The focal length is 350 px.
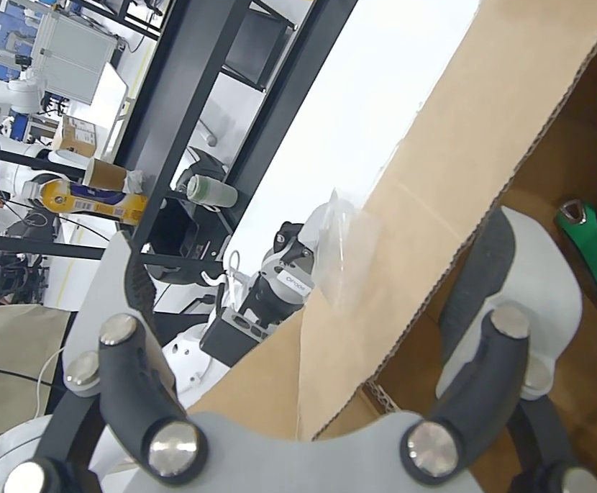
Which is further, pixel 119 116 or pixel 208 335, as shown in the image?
pixel 119 116

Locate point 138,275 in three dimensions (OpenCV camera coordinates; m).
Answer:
(-0.048, 0.010, 0.107)

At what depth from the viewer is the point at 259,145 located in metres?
1.04

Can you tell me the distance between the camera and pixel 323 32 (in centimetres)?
91.2

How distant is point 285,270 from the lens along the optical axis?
0.35 meters

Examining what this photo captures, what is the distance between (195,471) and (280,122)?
3.312ft

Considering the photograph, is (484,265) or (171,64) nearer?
(484,265)

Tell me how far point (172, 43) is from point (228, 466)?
952mm

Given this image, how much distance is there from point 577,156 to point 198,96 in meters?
0.58

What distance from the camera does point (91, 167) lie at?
776mm

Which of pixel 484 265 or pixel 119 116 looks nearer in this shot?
pixel 484 265

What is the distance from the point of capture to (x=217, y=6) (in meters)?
0.62

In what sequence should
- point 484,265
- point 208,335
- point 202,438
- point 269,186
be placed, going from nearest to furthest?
1. point 202,438
2. point 484,265
3. point 208,335
4. point 269,186

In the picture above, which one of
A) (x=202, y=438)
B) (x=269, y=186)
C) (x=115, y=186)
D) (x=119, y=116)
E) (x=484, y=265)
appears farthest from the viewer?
(x=119, y=116)

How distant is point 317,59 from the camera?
3.019 feet

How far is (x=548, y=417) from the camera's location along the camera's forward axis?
0.08 m

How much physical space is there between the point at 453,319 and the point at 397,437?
4.2 centimetres

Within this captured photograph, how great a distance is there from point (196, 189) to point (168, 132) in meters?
0.30

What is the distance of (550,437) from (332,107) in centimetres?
47.8

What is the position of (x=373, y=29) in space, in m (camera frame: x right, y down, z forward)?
(0.100, -0.292, 0.445)

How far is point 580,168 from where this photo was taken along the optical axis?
0.844 ft

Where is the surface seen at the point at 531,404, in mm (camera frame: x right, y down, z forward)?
(55, 38, 83)

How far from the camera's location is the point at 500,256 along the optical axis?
90 mm
